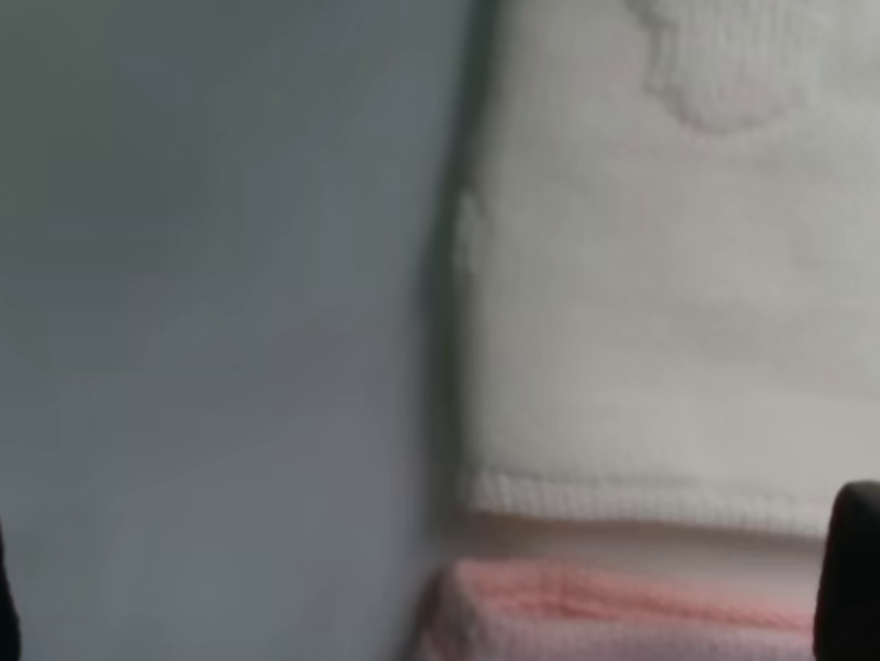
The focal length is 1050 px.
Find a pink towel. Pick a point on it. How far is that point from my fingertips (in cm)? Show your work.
Where the fingertips would meet: at (408, 510), depth: about 12.0 cm
Pink towel: at (517, 609), depth: about 14.6 cm
Forward = object depth - fingertip depth = 14.6 - 12.0 = 2.6 cm
Right of the fingertips: about 1.6 cm
Down from the fingertips: about 2.0 cm
Total distance = sqrt(forward^2 + right^2 + down^2) = sqrt(2.6^2 + 1.6^2 + 2.0^2) = 3.6 cm
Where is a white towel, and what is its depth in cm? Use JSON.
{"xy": [699, 227], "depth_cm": 14.3}
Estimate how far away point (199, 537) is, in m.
0.157
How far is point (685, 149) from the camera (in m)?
0.141
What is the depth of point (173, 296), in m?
0.149
